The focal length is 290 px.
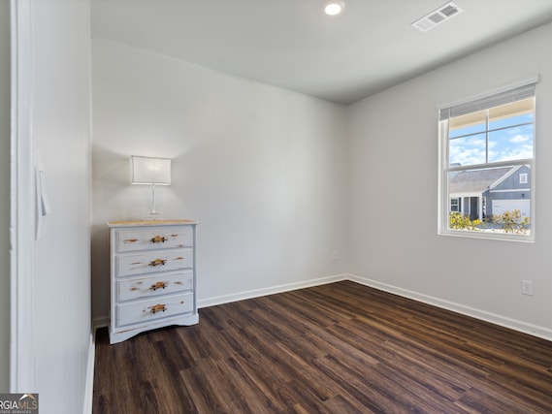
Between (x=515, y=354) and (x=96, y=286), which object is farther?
(x=96, y=286)

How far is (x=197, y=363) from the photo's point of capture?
6.71 ft

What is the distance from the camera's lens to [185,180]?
3102 millimetres

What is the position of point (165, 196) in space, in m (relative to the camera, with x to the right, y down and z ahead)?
(-1.14, -0.11, 3.00)

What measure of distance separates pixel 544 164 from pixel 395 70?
1.73 m

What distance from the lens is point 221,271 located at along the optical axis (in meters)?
3.29

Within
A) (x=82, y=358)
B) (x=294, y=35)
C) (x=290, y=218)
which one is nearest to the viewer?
(x=82, y=358)

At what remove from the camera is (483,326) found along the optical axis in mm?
2563

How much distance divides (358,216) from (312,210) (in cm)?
71

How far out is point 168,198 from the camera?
3013 millimetres

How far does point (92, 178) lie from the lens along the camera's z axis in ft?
8.83

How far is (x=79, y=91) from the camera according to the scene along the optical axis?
1309mm

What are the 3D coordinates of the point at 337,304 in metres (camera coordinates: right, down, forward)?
(0.70, 1.11, 3.20)

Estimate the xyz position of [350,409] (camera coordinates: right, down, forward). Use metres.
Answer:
(0.41, 1.12, 1.55)

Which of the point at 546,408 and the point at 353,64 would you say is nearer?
the point at 546,408

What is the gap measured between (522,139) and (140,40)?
143 inches

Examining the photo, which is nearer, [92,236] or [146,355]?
[146,355]

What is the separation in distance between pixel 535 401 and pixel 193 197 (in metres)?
3.10

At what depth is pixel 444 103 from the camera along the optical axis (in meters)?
3.03

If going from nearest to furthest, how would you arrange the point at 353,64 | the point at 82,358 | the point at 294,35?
the point at 82,358, the point at 294,35, the point at 353,64

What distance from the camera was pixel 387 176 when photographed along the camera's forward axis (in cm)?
368

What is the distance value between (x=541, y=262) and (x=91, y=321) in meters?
3.86

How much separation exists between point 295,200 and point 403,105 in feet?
5.92
